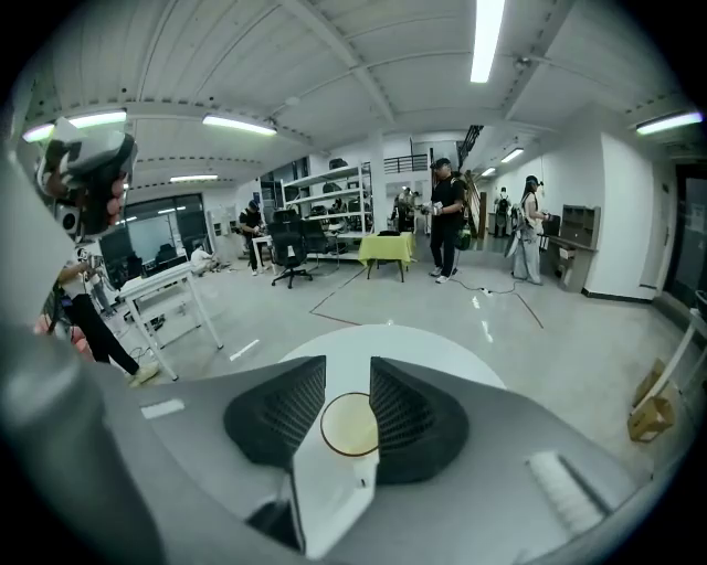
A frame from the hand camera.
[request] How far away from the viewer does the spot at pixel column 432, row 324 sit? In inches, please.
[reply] approx. 57.9 inches
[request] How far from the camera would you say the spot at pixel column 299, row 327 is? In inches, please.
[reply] approx. 64.0 inches
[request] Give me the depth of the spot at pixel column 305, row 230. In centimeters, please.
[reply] approx. 272.5 centimeters
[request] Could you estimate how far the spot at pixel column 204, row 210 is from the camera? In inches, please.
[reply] approx. 180.2 inches
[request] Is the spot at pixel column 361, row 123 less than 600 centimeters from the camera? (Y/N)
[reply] Y
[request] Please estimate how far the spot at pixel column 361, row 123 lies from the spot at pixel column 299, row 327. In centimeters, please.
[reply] approx. 397.1 centimeters
